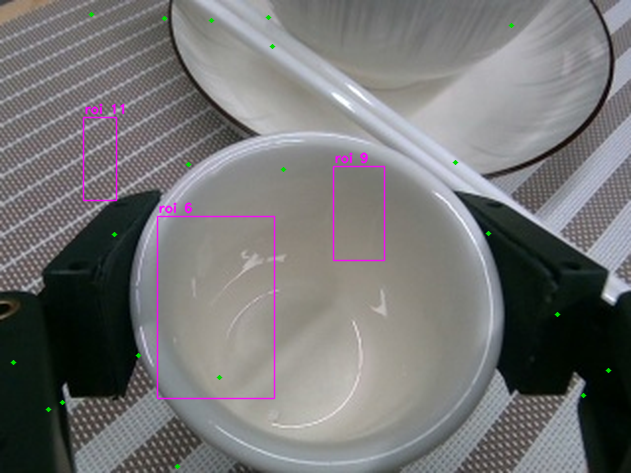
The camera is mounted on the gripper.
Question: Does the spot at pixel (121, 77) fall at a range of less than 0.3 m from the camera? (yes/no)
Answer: Yes

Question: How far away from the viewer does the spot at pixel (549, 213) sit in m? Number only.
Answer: 0.180

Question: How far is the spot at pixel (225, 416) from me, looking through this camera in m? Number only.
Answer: 0.069

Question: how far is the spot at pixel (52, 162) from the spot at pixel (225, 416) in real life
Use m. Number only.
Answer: 0.148

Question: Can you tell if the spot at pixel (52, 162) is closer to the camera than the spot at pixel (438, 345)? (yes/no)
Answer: No

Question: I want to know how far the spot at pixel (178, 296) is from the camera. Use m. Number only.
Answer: 0.090

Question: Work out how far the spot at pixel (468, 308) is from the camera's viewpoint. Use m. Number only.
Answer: 0.089

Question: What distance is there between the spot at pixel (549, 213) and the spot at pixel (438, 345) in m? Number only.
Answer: 0.115

